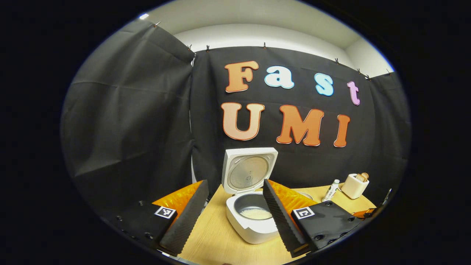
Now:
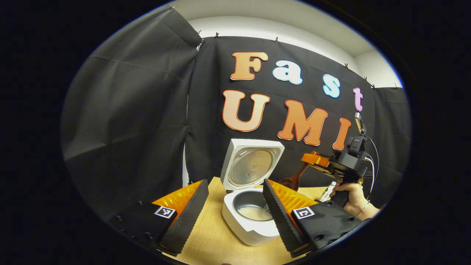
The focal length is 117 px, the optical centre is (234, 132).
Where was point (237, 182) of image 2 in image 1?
[237, 186]
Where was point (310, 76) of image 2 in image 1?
[301, 77]
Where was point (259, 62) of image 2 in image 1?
[251, 71]
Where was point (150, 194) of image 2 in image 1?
hidden
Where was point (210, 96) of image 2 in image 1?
[209, 110]
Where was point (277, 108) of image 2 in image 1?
[273, 114]
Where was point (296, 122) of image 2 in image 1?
[293, 125]
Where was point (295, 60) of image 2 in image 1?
[285, 64]
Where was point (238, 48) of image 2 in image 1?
[230, 59]
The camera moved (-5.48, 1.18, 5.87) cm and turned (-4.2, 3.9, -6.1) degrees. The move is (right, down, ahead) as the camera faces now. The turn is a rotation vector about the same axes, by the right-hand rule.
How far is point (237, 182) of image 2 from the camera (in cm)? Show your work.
Match in image 1: (237, 186)
Lens distortion: too large to triangulate
Depth ≈ 40.2 cm
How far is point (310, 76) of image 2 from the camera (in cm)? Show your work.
Match in image 1: (301, 77)
Lens distortion: too large to triangulate
Depth ≈ 67.9 cm
